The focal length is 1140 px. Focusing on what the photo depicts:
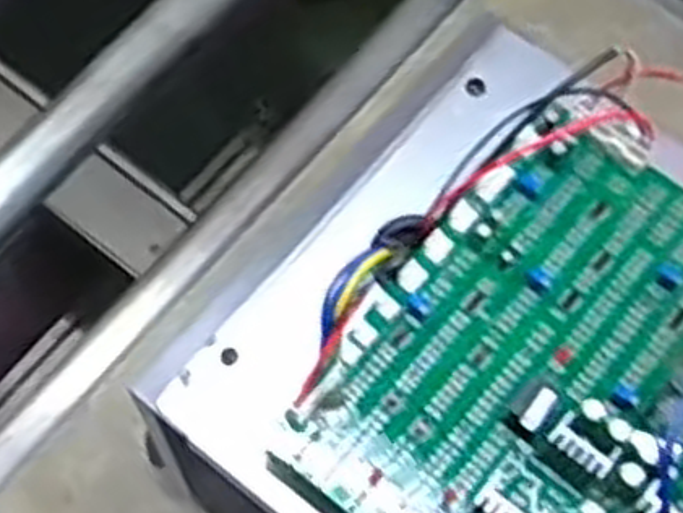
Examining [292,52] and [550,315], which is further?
[292,52]

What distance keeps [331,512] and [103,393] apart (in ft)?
1.080

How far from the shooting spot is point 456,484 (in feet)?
1.518

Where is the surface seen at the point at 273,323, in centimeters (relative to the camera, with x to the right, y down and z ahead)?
(-3.1, 3.0, 51.0)

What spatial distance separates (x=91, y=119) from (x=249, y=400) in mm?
449

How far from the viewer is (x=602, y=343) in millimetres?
490

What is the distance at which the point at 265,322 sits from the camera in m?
0.511

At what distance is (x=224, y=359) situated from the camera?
499 millimetres

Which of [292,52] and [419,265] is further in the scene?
[292,52]

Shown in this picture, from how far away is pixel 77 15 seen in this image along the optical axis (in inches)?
63.20

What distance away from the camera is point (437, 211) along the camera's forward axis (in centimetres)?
52.6

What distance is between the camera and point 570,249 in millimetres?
506

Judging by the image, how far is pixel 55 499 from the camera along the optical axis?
2.369ft

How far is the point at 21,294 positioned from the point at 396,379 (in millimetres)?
884

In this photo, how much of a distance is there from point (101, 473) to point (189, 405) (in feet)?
0.892

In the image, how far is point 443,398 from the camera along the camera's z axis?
481mm

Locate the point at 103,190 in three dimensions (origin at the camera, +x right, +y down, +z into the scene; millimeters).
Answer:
(-219, -60, 1048)

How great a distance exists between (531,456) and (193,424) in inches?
5.66

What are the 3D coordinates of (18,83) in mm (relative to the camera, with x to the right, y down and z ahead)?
(-311, -166, 1107)

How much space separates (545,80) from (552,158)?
0.195ft
